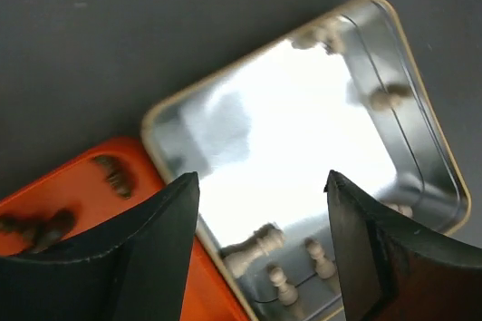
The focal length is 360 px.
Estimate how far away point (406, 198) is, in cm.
31.0
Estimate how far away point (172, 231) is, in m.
0.11
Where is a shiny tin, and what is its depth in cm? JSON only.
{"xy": [300, 126], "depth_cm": 28.2}
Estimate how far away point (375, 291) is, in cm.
8.3
